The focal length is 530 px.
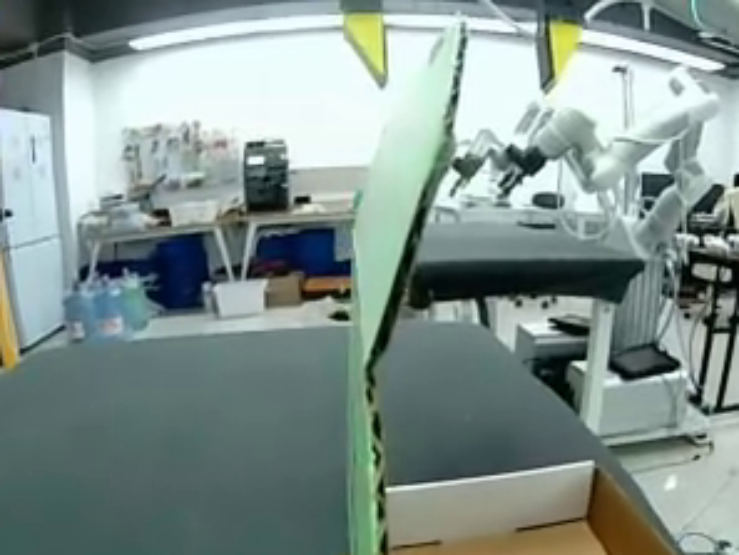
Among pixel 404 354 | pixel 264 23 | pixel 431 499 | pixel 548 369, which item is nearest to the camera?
pixel 431 499

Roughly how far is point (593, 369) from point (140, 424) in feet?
4.595

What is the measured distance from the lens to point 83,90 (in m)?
4.405

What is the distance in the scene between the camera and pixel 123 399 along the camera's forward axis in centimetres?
49.0

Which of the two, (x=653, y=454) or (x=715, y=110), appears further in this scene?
(x=653, y=454)

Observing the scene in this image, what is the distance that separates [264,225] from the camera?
177.92 inches

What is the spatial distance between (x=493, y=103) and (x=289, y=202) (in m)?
2.148

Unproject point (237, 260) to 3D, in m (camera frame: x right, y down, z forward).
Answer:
(-1.157, -0.175, 4.553)

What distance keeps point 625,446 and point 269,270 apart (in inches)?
134.34

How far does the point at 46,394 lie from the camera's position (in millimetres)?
514

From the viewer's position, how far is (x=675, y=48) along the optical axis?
470.0 centimetres

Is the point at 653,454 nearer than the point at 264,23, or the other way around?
the point at 653,454

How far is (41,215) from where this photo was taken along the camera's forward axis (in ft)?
12.572

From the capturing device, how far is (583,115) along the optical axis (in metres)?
1.353

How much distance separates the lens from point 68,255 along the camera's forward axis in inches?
164.31

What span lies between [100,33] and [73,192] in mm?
1569

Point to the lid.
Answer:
(401, 190)

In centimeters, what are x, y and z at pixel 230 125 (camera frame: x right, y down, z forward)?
(-130.2, -148.3, 476.5)
